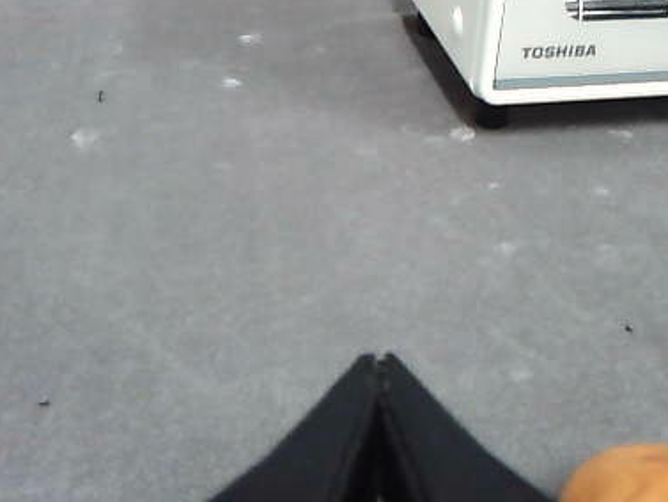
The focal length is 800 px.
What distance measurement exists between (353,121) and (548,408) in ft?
0.75

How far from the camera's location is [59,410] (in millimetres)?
286

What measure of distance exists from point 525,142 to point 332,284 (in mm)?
166

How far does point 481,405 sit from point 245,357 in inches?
3.50

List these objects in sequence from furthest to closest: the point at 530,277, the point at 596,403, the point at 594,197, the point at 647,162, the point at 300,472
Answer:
the point at 647,162 > the point at 594,197 > the point at 530,277 > the point at 596,403 > the point at 300,472

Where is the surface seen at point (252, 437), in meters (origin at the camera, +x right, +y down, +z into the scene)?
(-0.027, 0.063, 0.276)

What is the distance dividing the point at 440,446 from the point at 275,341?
0.22 metres

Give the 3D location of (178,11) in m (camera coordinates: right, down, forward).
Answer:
(-0.116, -0.178, 0.600)

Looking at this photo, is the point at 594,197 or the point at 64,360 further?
the point at 594,197

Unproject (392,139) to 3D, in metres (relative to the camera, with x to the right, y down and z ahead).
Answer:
(0.033, -0.062, 0.444)

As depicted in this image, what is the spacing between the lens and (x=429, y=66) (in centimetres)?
52.7

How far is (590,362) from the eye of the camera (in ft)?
0.99

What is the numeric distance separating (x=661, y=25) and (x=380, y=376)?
0.37 m

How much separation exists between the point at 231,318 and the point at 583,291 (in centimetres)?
14.8

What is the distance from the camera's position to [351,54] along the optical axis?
1.779 ft

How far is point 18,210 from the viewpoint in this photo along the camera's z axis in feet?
1.26

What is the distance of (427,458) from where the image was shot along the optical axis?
0.09m

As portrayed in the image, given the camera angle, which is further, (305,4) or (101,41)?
(305,4)

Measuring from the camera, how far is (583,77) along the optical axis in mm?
428

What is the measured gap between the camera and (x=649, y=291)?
33.7 centimetres

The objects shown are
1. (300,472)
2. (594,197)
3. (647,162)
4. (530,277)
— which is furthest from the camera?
(647,162)

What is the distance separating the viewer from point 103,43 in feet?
1.79
